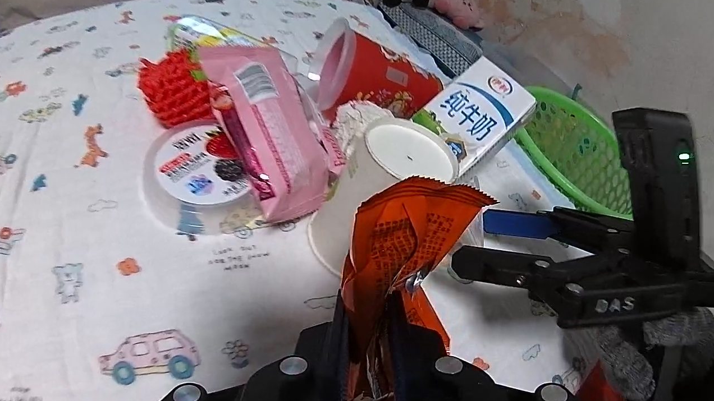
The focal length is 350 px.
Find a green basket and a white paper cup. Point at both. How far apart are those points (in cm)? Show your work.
Green basket: pixel (567, 142), depth ≈ 54.8 cm
White paper cup: pixel (395, 150), depth ≈ 17.5 cm
Offset in the image plane ≈ 36.8 cm
Depth offset = 54.8 − 17.5 = 37.3 cm
Straight-line distance = √(offset in the image plane² + depth offset²) = √(36.8² + 37.3²) = 52.4 cm
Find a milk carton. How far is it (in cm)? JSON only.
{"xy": [479, 111], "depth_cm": 26.0}
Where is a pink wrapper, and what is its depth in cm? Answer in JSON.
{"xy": [255, 101], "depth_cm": 19.5}
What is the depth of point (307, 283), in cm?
19.9
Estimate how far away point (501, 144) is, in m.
0.274
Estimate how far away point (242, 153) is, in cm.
19.1
